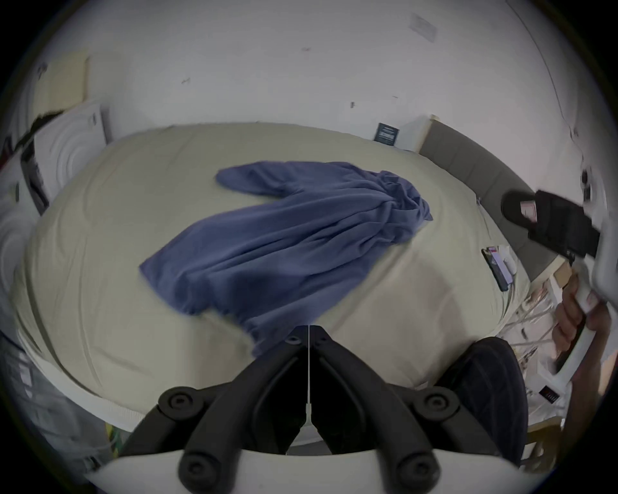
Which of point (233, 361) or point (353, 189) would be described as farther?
point (353, 189)

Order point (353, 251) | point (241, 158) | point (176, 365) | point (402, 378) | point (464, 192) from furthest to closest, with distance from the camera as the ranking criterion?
point (464, 192), point (241, 158), point (353, 251), point (402, 378), point (176, 365)

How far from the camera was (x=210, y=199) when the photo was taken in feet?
1.034

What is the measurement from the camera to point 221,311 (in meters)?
0.194

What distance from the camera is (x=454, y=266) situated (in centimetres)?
34.8

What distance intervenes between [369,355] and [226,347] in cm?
17.3

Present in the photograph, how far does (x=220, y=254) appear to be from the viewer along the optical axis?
23.1 cm

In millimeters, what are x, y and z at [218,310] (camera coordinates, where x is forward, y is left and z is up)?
(195, 109, -76)

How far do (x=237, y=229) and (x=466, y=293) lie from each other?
48.1cm

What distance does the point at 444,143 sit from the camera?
834mm

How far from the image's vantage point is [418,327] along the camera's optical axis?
0.236 metres

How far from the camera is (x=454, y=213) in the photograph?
1.735 feet

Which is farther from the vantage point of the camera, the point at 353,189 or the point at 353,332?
the point at 353,189

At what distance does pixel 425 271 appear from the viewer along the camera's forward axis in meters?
0.315

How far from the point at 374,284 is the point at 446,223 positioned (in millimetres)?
402

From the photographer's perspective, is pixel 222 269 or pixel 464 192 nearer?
pixel 222 269

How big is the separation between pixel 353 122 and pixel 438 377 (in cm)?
126.5

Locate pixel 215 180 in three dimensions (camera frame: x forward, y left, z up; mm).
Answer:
(357, 208, 149)

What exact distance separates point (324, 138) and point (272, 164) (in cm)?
47.5

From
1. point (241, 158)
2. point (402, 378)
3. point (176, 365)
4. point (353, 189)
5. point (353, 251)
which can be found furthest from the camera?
point (241, 158)

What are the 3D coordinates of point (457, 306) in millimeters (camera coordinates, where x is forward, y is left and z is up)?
(277, -299, -119)

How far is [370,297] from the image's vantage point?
0.837 feet

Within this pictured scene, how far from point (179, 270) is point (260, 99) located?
1.019m
